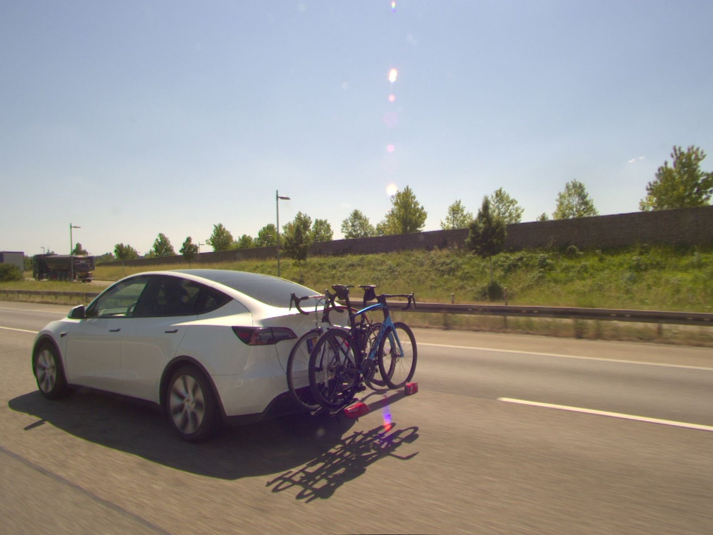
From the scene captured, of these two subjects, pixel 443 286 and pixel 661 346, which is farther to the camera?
pixel 443 286

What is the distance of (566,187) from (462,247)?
26427 millimetres

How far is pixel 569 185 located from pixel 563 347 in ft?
162

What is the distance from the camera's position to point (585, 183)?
5137cm

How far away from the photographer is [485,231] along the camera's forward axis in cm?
2748

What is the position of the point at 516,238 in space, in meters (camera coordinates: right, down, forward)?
(11.87, -2.08, 31.75)

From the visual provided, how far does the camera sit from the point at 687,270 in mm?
22549

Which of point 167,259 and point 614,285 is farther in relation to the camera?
point 167,259

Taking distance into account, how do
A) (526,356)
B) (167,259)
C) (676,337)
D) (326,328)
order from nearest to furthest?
(326,328) < (526,356) < (676,337) < (167,259)

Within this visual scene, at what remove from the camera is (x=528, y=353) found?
897 centimetres

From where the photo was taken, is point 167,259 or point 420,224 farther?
point 167,259

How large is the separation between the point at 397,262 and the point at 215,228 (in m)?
41.0

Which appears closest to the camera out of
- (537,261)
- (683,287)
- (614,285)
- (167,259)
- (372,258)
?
(683,287)

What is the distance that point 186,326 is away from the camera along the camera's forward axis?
437cm

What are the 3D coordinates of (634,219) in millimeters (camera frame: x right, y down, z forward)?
(17278, -2858, 26150)

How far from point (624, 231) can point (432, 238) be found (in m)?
14.9

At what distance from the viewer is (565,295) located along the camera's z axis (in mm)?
23862

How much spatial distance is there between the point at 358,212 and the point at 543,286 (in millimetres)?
55231

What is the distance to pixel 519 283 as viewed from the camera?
2800cm

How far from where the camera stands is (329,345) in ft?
12.4

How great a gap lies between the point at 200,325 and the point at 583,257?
1098 inches

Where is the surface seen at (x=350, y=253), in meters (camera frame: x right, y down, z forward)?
(-0.54, -1.40, 43.95)

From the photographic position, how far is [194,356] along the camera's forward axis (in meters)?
4.18
